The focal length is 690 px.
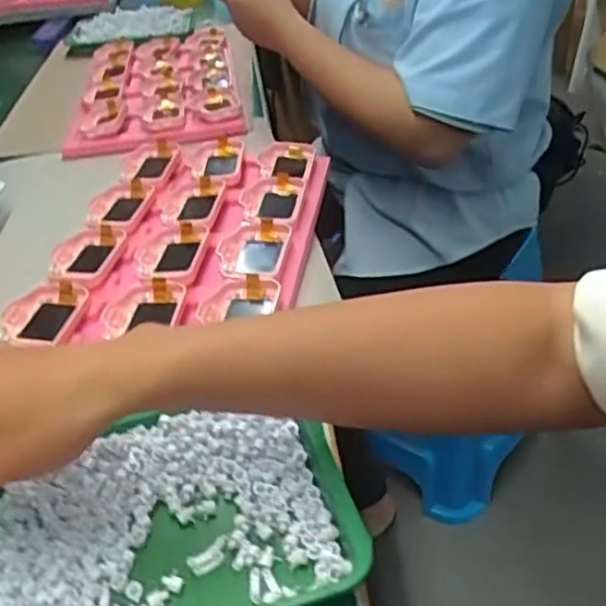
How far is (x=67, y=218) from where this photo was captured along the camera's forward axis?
0.897 m

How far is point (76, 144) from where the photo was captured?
86.8 centimetres

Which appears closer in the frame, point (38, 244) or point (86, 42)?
point (38, 244)

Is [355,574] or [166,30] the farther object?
[166,30]

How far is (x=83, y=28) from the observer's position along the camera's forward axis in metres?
1.247

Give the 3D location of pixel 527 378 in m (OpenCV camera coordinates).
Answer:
(0.118, 0.040, 0.367)

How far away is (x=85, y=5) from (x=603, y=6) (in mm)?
1703

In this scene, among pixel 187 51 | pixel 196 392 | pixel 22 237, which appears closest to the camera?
pixel 196 392

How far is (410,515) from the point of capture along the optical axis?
4.188 ft

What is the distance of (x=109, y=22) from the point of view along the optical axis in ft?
4.154

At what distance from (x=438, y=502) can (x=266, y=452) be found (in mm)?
906

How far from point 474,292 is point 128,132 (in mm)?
624

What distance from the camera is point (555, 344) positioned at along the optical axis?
0.360 meters

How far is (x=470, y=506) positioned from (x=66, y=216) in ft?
2.846

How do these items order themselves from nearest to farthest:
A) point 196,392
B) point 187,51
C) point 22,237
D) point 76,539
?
point 196,392 → point 76,539 → point 22,237 → point 187,51

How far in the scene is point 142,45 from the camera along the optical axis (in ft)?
3.731

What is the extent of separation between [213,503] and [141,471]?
0.053 meters

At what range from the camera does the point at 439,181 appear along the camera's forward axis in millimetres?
893

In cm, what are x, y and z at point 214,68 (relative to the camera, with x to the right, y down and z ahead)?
(-13.2, -34.9, 102.3)

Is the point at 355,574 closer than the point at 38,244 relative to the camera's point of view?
Yes

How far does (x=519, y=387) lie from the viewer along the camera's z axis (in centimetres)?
37.0

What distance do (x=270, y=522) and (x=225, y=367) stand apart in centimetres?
11.2

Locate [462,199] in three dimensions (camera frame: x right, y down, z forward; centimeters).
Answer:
(21.1, -13.7, 91.7)
